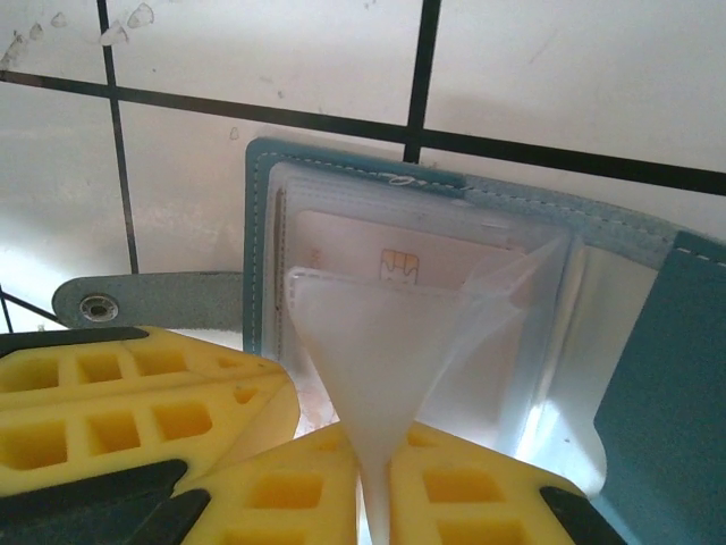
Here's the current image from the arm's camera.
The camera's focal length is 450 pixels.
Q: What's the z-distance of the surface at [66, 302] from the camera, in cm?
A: 16.9 centimeters
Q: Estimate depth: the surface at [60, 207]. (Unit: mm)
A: 170 millimeters
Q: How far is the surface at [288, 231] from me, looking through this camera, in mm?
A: 110 millimeters
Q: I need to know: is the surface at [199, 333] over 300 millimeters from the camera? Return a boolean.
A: False
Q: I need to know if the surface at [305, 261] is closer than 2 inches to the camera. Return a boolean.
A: False
